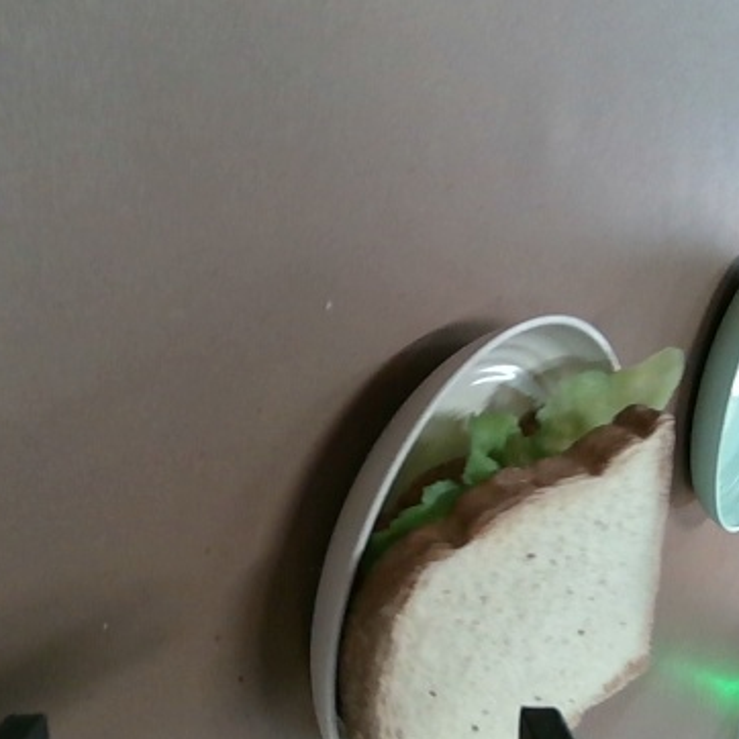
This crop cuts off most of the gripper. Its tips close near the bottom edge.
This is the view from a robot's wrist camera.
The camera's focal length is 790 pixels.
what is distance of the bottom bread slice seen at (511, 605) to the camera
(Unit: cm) roughly 25.5 cm
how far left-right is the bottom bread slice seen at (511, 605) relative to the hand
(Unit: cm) 6.6 cm right
